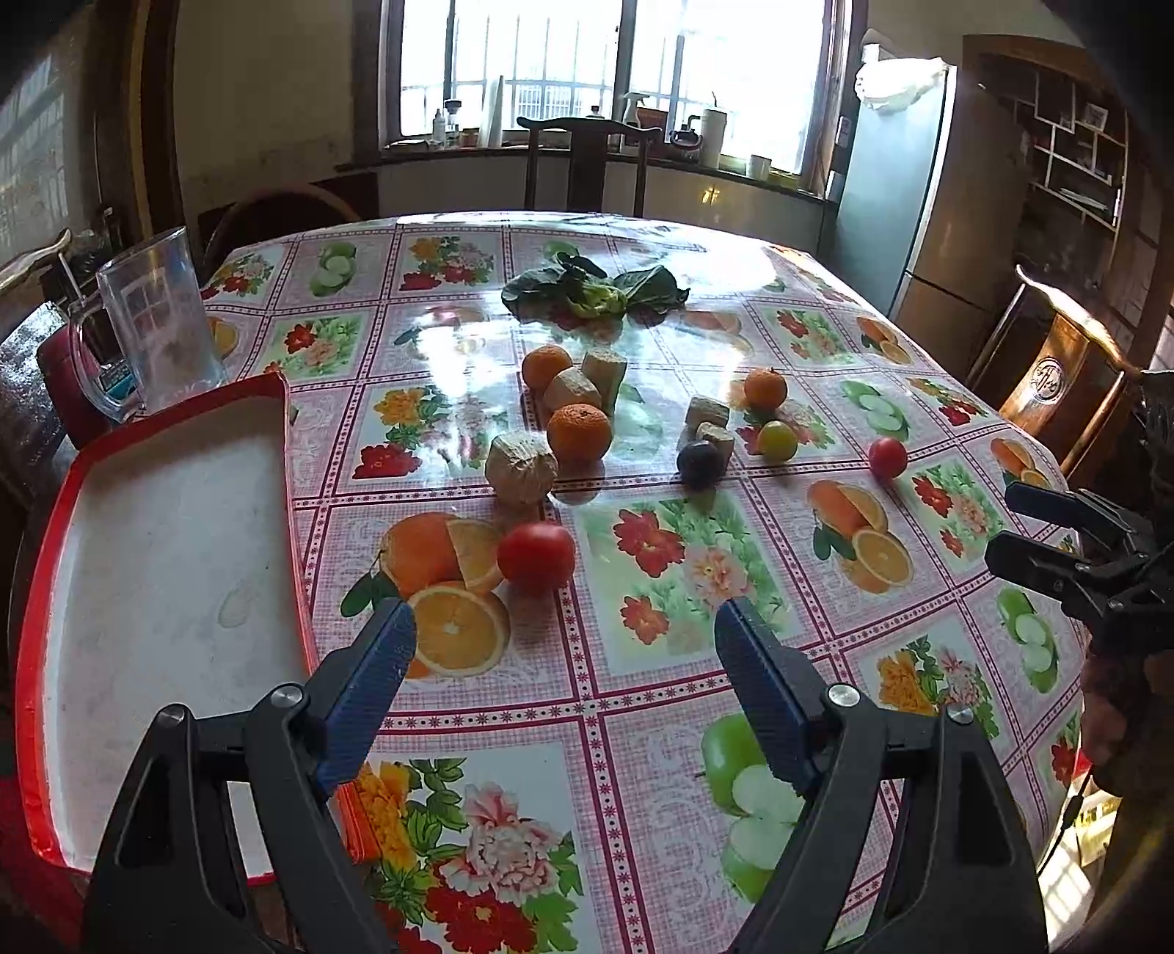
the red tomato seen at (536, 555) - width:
34 mm
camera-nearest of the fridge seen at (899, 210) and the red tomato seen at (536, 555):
the red tomato
